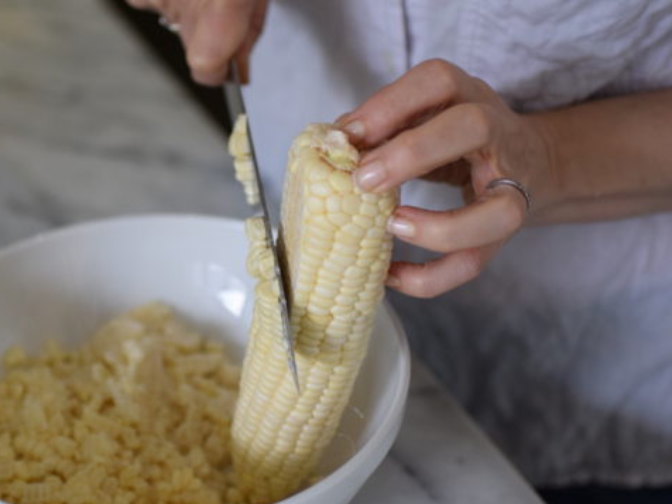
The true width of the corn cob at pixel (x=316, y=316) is 5.4 cm.
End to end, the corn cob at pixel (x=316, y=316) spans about 17.1 cm.
